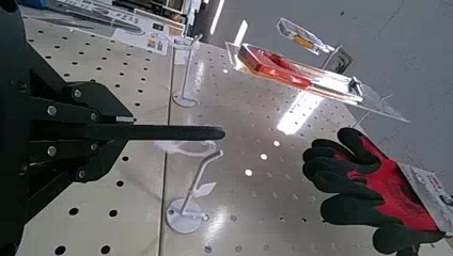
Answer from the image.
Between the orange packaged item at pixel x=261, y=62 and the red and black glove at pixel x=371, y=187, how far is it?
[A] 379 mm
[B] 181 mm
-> [B] 181 mm
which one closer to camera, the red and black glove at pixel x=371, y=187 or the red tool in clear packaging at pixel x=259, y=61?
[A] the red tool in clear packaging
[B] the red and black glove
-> [B] the red and black glove
